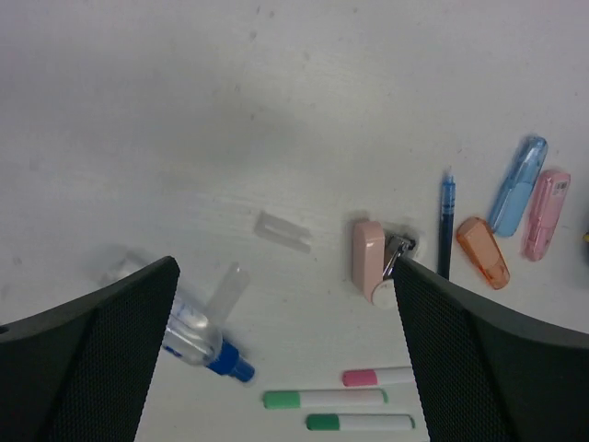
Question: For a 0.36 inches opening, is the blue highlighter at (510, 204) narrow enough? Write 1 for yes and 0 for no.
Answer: 0

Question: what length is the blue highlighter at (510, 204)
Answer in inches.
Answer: 3.3 inches

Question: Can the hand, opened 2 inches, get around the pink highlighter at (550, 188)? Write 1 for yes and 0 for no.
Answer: 1

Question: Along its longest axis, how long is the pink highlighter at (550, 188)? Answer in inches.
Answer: 3.3 inches

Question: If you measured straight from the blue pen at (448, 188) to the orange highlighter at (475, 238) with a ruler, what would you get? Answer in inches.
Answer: 2.1 inches

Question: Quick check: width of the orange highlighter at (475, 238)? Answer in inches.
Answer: 1.0 inches

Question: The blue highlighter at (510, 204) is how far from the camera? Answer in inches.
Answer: 11.6 inches

